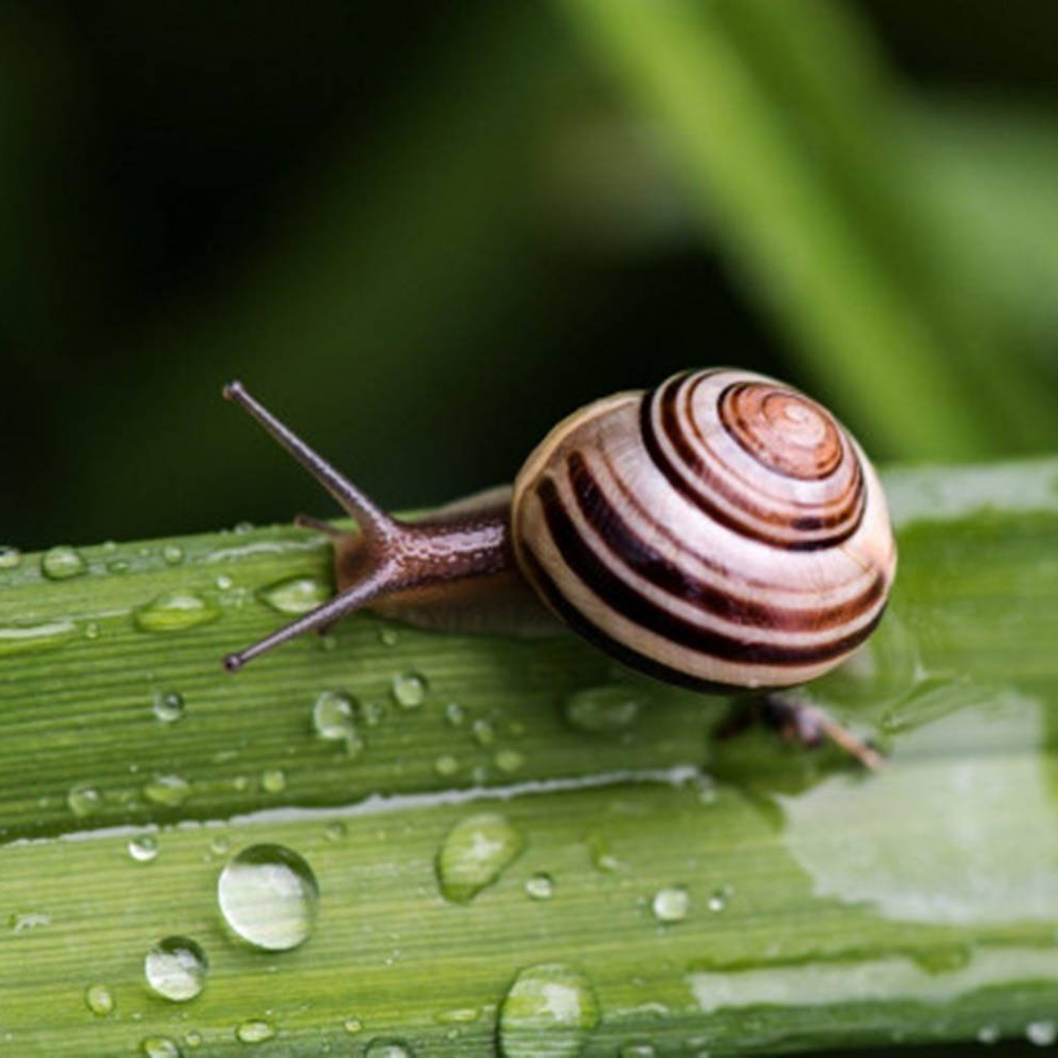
Q1. I need the width of the brown striped shell at <707, 530>. (in millimetres) Reply in plain English.
A1. Around 20 mm across.

